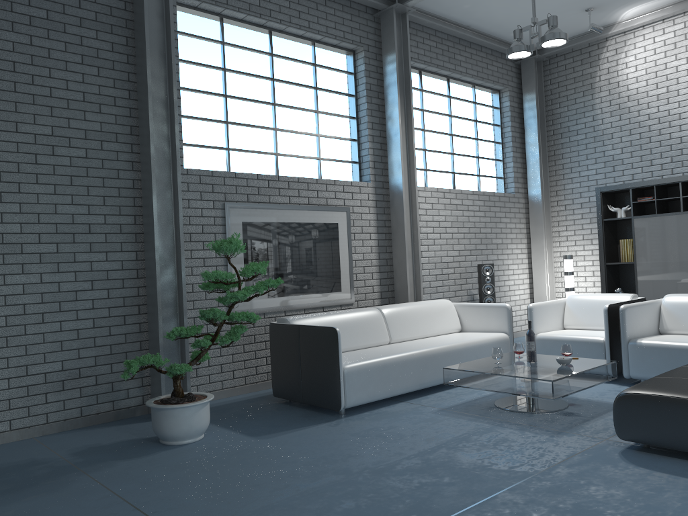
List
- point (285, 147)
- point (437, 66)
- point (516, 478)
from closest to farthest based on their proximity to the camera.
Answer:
1. point (516, 478)
2. point (285, 147)
3. point (437, 66)

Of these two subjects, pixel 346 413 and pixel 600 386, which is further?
pixel 600 386

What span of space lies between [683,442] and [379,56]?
5040 mm

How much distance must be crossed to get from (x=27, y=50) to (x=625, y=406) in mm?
4592

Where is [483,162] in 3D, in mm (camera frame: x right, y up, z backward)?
(1928, 1314, -8238)

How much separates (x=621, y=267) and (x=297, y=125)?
449cm

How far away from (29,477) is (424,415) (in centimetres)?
252

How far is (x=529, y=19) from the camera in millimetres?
7267

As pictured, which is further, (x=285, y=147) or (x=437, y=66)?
(x=437, y=66)

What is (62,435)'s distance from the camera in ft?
13.9

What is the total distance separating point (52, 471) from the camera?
11.3 feet

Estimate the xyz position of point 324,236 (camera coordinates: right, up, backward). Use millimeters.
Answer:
(-194, 214, -6028)

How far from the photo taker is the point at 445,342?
17.2 ft

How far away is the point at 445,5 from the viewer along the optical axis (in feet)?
22.1

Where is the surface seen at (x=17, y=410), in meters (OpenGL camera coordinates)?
(-2.28, -1.06, -4.15)

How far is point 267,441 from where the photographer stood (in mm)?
3809

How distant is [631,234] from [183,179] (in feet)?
18.1

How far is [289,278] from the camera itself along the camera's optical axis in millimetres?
5719

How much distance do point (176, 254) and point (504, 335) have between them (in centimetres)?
311

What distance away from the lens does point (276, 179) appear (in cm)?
569

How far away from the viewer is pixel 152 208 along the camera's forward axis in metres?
4.56

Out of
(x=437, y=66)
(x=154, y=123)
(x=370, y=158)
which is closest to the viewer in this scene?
(x=154, y=123)

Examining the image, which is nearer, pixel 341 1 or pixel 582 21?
pixel 341 1
